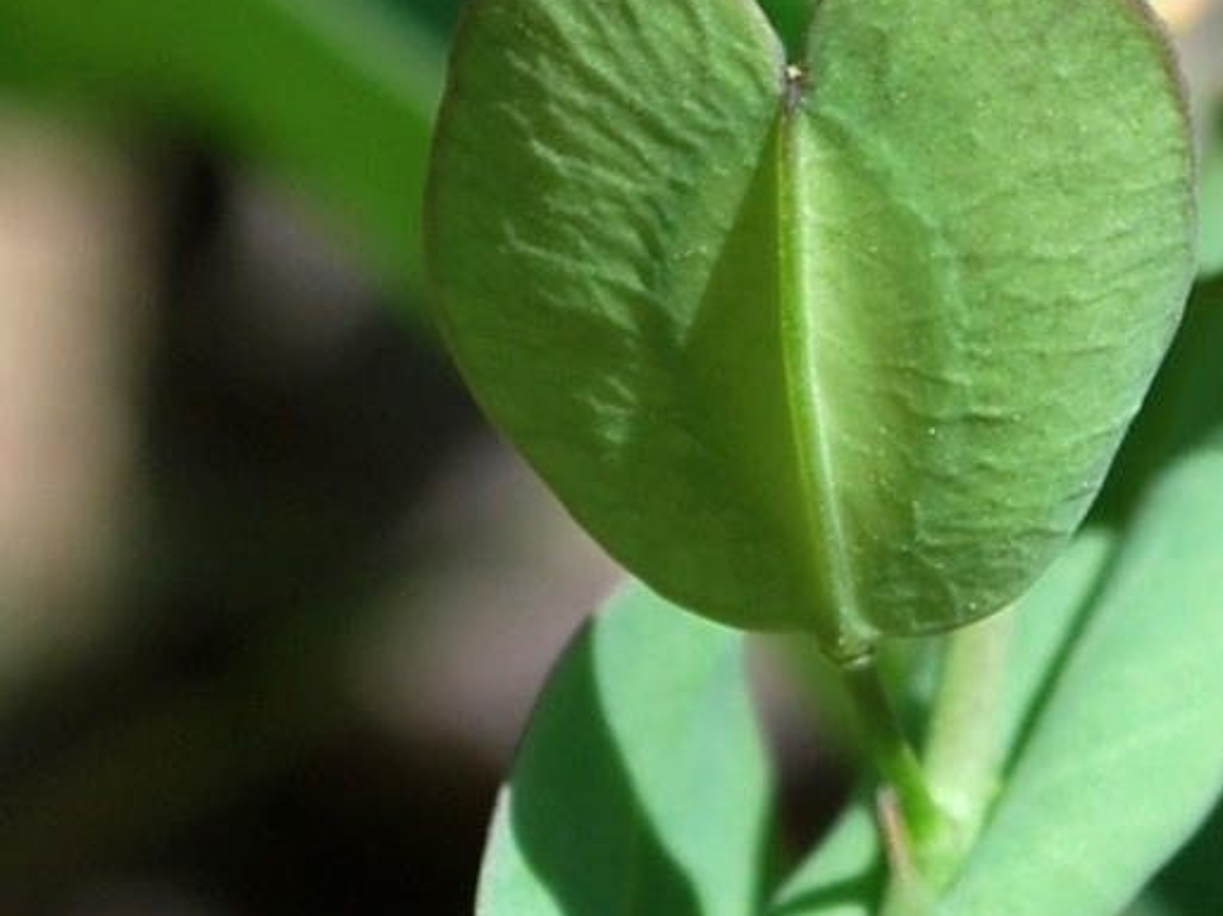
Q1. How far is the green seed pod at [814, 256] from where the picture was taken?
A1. 0.072 metres

